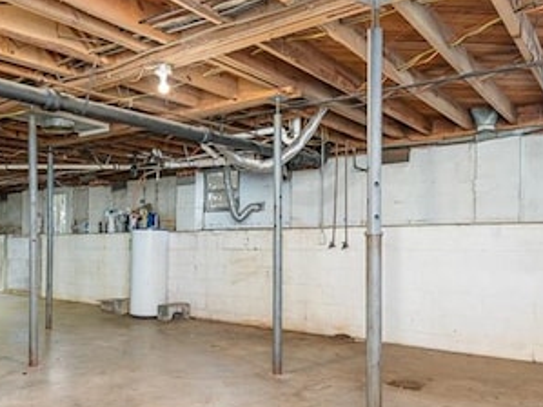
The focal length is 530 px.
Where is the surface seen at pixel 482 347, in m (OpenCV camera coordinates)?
(1.94, 1.37, 5.20)

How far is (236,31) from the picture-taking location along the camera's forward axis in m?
2.93

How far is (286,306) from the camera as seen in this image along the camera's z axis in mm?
6385

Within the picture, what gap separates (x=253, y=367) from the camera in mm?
4336

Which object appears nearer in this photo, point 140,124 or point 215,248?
point 140,124

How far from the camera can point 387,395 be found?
3695 millimetres

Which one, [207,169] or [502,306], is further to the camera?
[207,169]

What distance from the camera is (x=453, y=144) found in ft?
19.3

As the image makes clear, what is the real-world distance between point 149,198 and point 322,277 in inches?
146

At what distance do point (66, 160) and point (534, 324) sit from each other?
20.7ft

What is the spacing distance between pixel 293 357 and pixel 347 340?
3.55 feet

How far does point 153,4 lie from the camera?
2.92 m

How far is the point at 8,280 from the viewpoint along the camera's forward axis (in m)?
9.75

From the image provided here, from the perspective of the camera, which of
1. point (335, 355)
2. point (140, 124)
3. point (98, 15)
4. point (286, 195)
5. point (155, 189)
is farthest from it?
point (155, 189)

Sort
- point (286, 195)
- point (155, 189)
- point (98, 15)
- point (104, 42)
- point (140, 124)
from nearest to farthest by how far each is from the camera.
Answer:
point (98, 15), point (104, 42), point (140, 124), point (286, 195), point (155, 189)

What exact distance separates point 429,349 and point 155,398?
9.99 feet

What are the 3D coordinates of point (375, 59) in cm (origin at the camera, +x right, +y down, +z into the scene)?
(48, -69, 271)

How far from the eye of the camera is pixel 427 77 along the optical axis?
4241 millimetres

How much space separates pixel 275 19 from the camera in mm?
2800

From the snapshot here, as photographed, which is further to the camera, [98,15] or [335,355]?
[335,355]

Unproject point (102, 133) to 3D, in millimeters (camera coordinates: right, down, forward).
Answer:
(-1731, -705, 5291)

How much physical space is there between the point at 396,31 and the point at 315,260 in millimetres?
3249

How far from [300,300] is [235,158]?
1.85 metres
